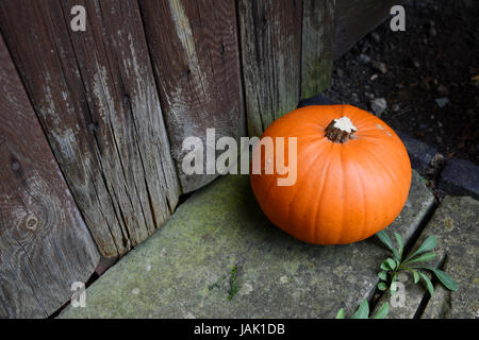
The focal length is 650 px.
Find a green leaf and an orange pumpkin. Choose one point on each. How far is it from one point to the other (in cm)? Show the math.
Green leaf: pixel (444, 278), depth ≈ 98.8 cm
Orange pumpkin: pixel (335, 175), depth ≈ 94.4 cm
Difference in the image plane ≈ 23.3 cm
Depth difference = 98.8 − 94.4 = 4.4 cm
Distance = √(difference in the image plane² + depth difference²) = √(23.3² + 4.4²) = 23.7 cm
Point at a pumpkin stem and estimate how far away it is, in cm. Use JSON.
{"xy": [341, 130], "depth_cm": 95.5}
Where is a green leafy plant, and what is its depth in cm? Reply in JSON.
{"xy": [411, 264], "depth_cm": 102.5}
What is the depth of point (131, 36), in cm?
87.1
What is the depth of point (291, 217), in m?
0.978
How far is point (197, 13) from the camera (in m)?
0.924
